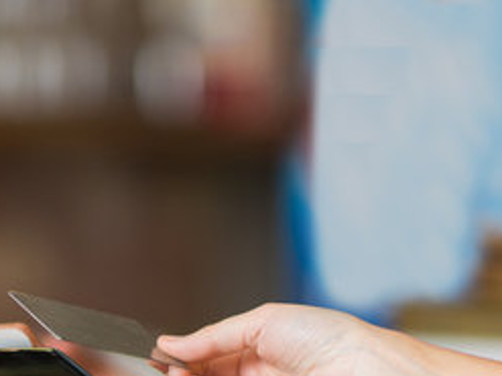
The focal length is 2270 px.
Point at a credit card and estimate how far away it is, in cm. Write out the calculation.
Pixel: (94, 328)
Opposite edges: (11, 295), (183, 364)
Size in the image = √((183 − 11)² + (364 − 295)²) = 185 px
Actual size ≈ 8.4 cm
Depth = focal length × actual size ÷ size in the image = 2270 × 8.4 ÷ 185 = 103.1 cm
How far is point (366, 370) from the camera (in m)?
1.063
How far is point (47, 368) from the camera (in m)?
1.019
